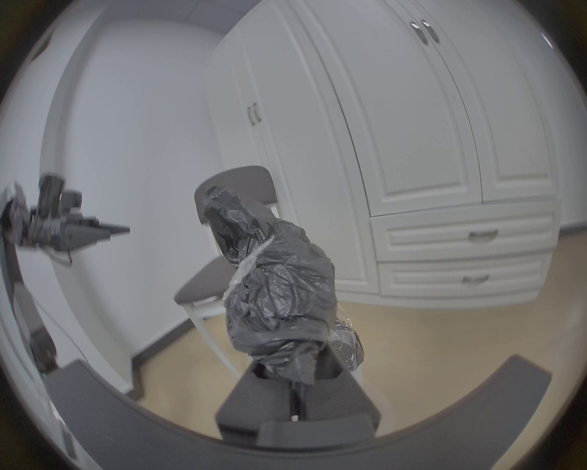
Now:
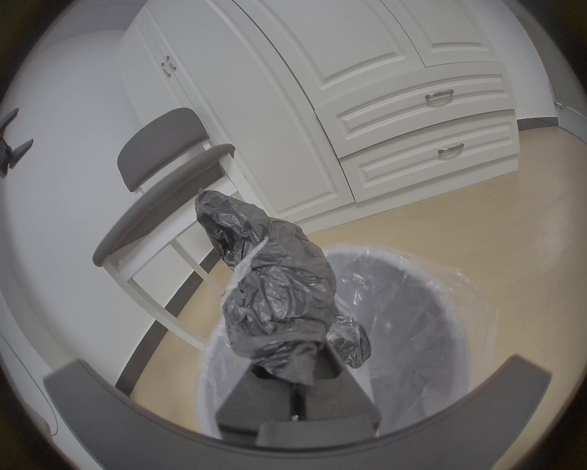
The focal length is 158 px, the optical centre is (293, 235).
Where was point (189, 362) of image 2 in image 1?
[208, 365]
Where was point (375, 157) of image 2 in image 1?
[408, 269]
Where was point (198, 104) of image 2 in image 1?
[274, 166]
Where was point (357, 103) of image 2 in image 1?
[408, 224]
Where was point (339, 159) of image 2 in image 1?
[378, 261]
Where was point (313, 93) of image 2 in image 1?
[374, 202]
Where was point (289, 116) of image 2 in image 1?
[348, 214]
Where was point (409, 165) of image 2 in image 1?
[434, 282]
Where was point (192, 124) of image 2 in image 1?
[266, 185]
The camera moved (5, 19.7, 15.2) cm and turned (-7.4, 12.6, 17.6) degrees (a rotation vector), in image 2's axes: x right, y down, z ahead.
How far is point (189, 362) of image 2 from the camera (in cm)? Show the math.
Match in image 1: (208, 365)
Lens distortion: too large to triangulate
Estimated depth ≈ 41.8 cm
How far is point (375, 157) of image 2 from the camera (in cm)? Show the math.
Match in image 1: (408, 269)
Lens distortion: too large to triangulate
Estimated depth ≈ 46.5 cm
